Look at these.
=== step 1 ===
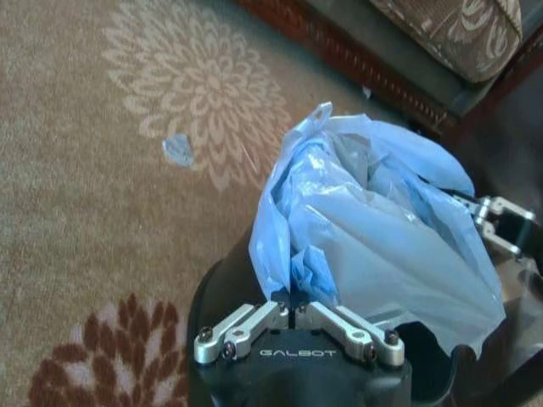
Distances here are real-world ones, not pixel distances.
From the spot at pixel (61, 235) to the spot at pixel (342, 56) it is 79.1 cm.
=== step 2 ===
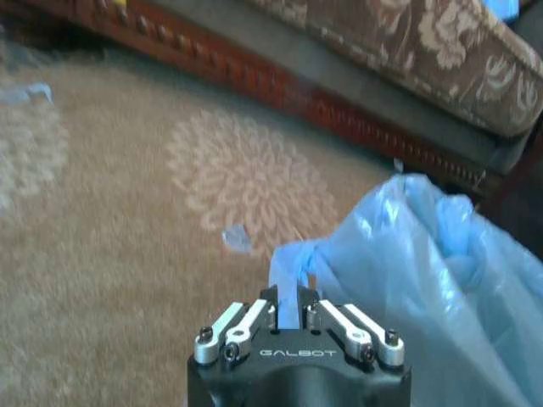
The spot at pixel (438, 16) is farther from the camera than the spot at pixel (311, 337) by 53.9 cm.
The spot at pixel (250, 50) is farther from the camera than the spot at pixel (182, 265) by 24.3 cm.
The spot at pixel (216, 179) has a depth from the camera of 60.8 cm.
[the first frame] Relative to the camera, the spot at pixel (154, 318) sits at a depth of 38.2 cm.
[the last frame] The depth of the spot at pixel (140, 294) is 38.8 cm.
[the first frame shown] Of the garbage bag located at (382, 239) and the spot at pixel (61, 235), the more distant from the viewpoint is the spot at pixel (61, 235).
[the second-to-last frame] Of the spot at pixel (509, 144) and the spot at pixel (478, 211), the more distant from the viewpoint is the spot at pixel (509, 144).
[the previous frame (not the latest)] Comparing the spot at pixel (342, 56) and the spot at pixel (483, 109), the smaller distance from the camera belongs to the spot at pixel (483, 109).
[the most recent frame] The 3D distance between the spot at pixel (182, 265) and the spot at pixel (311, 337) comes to 35.3 cm.
